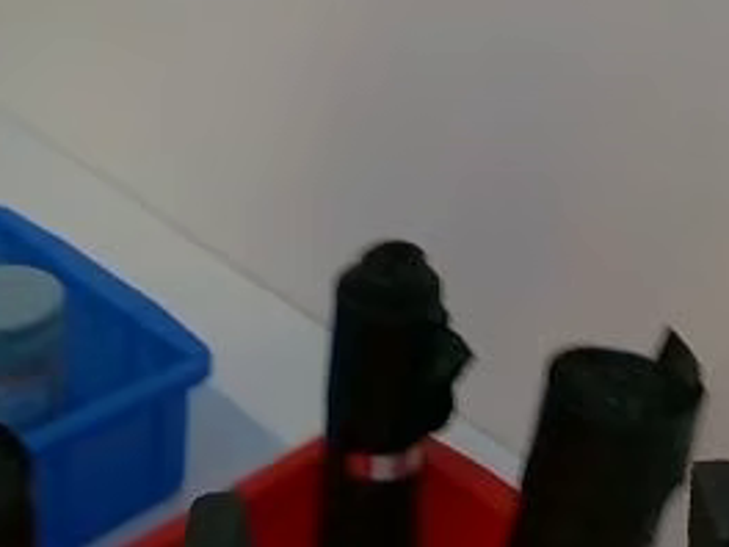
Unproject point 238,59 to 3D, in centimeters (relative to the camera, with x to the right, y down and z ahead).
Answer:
(-7.0, -12.0, 60.7)

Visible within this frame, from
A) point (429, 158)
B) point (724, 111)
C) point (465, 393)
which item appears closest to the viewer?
point (724, 111)

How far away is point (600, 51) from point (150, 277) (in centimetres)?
32.9

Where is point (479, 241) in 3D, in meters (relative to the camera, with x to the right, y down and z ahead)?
(0.055, -0.016, 0.518)

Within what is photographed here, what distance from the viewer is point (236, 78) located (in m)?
0.614

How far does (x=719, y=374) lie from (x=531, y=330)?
0.318ft

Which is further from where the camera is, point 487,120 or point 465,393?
point 465,393

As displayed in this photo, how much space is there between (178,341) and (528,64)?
19.2 cm

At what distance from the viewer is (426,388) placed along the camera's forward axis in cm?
37.3

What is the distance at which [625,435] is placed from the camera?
0.309 m

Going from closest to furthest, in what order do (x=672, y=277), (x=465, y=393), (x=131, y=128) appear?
(x=672, y=277), (x=465, y=393), (x=131, y=128)

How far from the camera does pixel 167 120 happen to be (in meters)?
0.675

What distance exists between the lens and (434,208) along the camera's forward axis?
1.750 ft

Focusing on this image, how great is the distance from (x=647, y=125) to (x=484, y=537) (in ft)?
0.565

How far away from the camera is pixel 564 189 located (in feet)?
1.545

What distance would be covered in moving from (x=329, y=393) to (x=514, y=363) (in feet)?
0.529

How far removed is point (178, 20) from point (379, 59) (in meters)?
0.166

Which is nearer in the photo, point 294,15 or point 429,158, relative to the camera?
point 429,158

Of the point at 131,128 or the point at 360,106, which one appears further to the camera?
the point at 131,128

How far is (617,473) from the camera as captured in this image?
31.5 centimetres

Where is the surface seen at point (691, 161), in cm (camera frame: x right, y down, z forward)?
(13.0, -4.4, 42.1)

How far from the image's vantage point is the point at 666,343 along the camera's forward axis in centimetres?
35.6

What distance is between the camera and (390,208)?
55.5 centimetres
